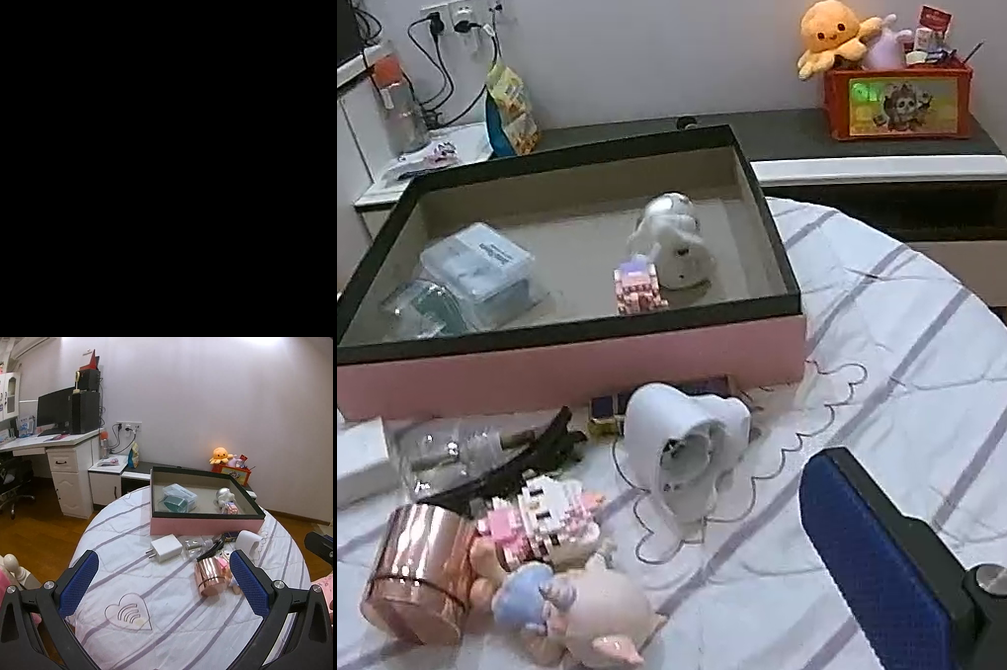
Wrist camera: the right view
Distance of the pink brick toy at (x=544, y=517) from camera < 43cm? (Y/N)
Y.
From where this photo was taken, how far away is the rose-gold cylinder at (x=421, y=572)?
22.4cm.
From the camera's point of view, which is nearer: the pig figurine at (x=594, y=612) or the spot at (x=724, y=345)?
The pig figurine at (x=594, y=612).
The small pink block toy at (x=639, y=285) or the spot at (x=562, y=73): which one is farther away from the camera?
The spot at (x=562, y=73).
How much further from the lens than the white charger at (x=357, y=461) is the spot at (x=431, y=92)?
113.5cm.
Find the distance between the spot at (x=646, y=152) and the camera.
48.2cm.
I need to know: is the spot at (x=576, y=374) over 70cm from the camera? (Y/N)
N.
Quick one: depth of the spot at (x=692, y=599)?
24.4cm.
